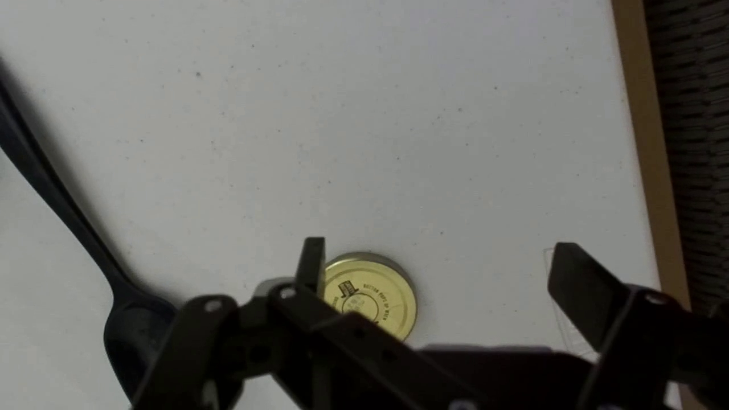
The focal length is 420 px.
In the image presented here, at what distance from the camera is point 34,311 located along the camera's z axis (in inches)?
10.30

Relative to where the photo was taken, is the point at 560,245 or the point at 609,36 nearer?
the point at 560,245

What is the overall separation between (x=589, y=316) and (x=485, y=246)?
0.359 ft

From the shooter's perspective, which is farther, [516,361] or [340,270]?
[340,270]

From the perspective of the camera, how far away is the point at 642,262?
9.56 inches

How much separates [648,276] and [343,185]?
0.187 m

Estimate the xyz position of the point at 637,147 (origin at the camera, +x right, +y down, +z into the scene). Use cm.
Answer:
(14.7, -3.2, 22.7)

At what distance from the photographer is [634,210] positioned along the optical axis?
234mm

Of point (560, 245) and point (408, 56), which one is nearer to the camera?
point (560, 245)

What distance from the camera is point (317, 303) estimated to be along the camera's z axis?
0.363ft

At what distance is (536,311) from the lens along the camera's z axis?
0.835 ft

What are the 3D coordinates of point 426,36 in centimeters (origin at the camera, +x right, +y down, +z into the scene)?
(3.1, -8.7, 21.2)

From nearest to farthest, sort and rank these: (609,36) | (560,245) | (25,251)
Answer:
(560,245), (609,36), (25,251)

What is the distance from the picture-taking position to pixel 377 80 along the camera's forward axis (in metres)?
0.219

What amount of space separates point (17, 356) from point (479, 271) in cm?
30.1

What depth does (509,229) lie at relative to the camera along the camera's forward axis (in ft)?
0.788

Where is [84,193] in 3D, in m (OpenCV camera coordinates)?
(-0.161, -0.008, 0.239)

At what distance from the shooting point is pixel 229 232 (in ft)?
0.804

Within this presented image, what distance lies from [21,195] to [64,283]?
58 mm

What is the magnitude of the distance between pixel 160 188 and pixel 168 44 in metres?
0.078

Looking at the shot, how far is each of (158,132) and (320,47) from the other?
0.100 m

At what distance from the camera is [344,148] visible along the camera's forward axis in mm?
230

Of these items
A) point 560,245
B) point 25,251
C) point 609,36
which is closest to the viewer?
point 560,245
